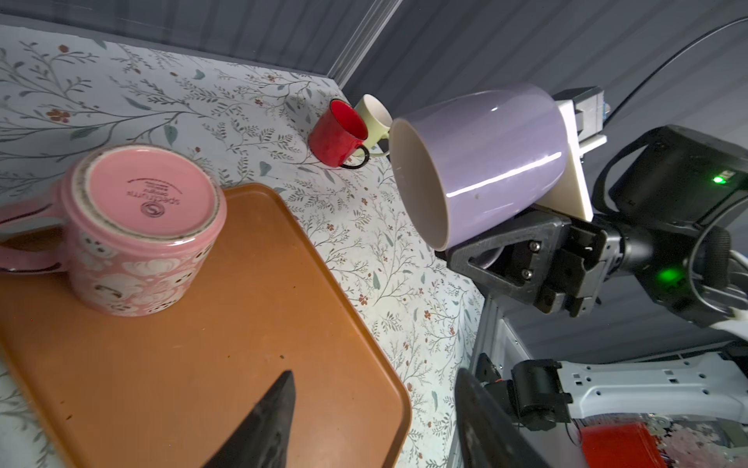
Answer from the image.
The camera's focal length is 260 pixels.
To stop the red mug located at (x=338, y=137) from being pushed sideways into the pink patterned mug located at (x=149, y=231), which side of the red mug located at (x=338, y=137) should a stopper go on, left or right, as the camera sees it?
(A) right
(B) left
B
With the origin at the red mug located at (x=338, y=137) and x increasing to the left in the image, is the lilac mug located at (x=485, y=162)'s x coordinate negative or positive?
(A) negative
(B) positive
A
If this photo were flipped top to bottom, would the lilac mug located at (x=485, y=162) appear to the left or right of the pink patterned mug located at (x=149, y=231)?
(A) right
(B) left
A
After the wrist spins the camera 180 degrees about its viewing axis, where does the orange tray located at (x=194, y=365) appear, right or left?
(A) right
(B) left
A
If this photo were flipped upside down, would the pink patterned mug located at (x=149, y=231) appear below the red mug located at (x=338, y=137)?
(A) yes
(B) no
B
